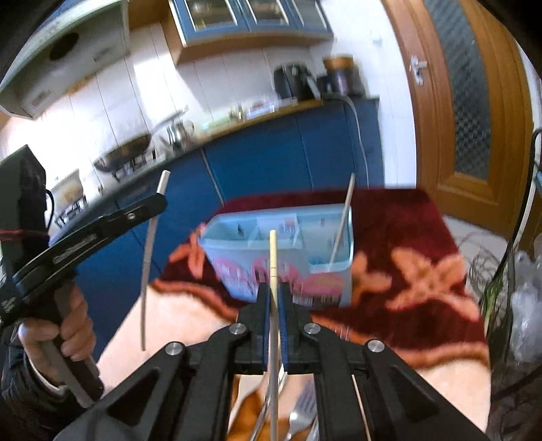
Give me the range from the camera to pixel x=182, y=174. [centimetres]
70.1 cm

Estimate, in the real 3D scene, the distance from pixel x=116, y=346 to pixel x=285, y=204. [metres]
0.493 m

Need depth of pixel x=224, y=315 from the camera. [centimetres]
28.2 cm

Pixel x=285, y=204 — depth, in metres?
0.501 m

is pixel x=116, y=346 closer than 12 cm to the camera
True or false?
false

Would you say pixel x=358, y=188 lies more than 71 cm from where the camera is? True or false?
false

